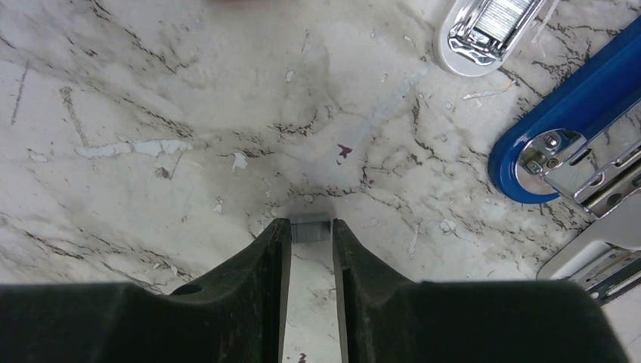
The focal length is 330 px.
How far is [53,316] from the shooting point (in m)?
0.03

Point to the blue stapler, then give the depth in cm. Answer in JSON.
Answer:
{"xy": [563, 106], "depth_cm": 12.2}

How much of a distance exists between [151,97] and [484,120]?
13.8 cm

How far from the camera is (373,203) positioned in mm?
152

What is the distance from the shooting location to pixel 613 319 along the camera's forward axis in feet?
0.58

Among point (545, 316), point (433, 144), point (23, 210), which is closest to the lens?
point (545, 316)

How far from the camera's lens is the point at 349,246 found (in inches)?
4.11

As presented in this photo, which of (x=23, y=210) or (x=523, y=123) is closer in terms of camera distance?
(x=523, y=123)

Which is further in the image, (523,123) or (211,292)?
(523,123)

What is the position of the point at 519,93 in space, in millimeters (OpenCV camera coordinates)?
(78, -36, 128)

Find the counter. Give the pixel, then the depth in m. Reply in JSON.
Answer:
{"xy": [151, 91], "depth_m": 0.135}

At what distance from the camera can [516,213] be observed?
151 millimetres

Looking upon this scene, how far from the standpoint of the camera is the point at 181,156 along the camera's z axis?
0.15 metres

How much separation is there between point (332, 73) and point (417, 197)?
0.219ft

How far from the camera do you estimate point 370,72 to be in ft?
0.42

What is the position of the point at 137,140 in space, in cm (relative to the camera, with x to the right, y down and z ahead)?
(-8.2, -1.9, 14.5)

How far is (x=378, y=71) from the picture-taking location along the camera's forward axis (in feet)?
0.42

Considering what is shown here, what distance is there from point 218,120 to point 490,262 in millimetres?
147

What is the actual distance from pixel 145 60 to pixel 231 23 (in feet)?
0.13
